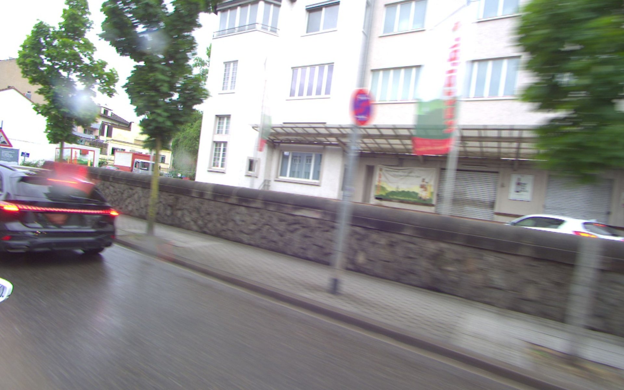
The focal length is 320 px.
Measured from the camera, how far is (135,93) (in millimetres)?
7548

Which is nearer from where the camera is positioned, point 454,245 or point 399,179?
point 454,245

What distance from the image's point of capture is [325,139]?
19405mm

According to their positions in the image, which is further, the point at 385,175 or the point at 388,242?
the point at 385,175

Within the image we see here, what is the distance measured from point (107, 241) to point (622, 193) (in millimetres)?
19537

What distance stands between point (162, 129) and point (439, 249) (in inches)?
271

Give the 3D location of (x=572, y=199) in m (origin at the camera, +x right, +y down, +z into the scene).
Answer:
(12.58, -0.19, 15.54)

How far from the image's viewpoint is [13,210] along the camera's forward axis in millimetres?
4435

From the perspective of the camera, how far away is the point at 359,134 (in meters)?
5.16

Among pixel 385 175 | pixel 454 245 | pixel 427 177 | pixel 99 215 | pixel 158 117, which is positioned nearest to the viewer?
pixel 99 215

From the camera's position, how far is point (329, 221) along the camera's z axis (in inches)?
291

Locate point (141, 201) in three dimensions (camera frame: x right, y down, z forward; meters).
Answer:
(-6.09, -0.08, 11.39)

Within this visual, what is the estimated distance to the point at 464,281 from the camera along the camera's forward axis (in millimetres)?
5871

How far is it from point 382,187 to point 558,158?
16028 mm

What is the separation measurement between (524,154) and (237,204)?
1396cm

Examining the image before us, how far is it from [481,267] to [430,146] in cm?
296

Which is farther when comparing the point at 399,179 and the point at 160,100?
the point at 399,179

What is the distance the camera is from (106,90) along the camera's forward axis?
37.4 ft

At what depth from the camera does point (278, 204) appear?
26.9 ft

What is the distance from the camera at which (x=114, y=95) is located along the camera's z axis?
1169 centimetres

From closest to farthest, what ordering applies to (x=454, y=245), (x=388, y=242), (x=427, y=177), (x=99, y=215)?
(x=99, y=215), (x=454, y=245), (x=388, y=242), (x=427, y=177)

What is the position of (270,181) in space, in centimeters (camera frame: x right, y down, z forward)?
(-304, -153, 2264)

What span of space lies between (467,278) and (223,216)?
6.46m
